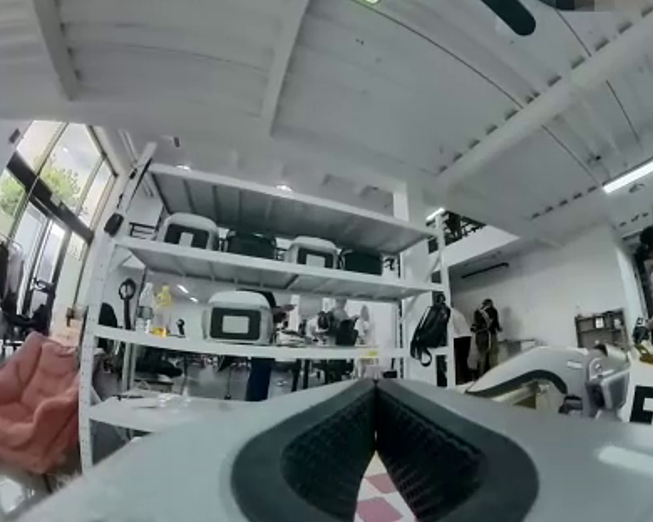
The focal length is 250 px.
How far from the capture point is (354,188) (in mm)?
3342

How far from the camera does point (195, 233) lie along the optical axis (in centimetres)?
150.3

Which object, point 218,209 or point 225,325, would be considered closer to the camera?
point 225,325

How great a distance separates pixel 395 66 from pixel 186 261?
2121 millimetres

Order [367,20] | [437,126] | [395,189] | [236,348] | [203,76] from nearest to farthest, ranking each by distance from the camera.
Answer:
[236,348], [367,20], [203,76], [437,126], [395,189]

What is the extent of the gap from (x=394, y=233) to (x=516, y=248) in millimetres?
4177

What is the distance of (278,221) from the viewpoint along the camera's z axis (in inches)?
76.54

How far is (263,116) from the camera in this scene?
2.139 m

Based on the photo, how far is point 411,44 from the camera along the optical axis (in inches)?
59.26

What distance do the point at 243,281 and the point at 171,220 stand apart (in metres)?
0.677

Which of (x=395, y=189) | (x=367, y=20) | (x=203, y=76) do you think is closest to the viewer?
(x=367, y=20)

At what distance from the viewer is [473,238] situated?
4.772 m

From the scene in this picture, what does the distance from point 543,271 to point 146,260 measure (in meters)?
6.028

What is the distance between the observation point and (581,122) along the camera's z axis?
5.244 feet

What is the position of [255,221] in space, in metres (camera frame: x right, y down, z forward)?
(-0.558, -0.304, 1.969)

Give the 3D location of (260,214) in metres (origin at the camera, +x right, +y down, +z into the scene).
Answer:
(-0.493, -0.337, 1.865)

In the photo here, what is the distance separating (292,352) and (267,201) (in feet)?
3.200

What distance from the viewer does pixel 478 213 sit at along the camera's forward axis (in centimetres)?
321.5

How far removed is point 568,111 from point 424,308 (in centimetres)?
248.8

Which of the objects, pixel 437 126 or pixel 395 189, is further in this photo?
pixel 395 189

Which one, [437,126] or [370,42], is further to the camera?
[437,126]

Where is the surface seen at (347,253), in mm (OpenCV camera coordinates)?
(144, -53, 1757)

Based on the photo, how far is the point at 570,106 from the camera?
4.501 feet
